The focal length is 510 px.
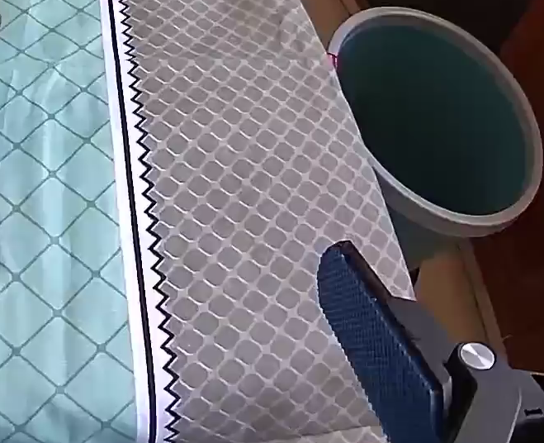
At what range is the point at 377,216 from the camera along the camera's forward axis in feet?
0.947

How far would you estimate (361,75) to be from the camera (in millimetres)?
517

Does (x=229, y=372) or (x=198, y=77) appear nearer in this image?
(x=229, y=372)

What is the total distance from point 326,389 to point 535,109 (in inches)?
22.78

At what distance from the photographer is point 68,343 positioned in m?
0.213

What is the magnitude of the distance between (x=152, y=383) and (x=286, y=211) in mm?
113

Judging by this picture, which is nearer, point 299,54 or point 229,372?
point 229,372

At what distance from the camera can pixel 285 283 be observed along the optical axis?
259 mm

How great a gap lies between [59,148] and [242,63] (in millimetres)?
128

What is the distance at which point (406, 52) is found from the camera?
49.9 centimetres

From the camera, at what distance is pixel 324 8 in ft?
3.539

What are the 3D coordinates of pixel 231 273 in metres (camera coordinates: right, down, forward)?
(-0.019, 0.026, 0.254)

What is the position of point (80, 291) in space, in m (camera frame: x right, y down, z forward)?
(-0.087, 0.035, 0.225)

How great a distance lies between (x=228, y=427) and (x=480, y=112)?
416 millimetres

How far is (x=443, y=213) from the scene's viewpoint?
1.211ft

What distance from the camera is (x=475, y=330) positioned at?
82.2cm

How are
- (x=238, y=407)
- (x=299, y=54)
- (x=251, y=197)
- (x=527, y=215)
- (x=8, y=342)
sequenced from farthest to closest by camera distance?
(x=527, y=215), (x=299, y=54), (x=251, y=197), (x=238, y=407), (x=8, y=342)

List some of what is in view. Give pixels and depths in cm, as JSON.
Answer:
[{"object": "bin", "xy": [438, 121], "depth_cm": 55.0}, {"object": "bench", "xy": [200, 89], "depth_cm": 29.2}]
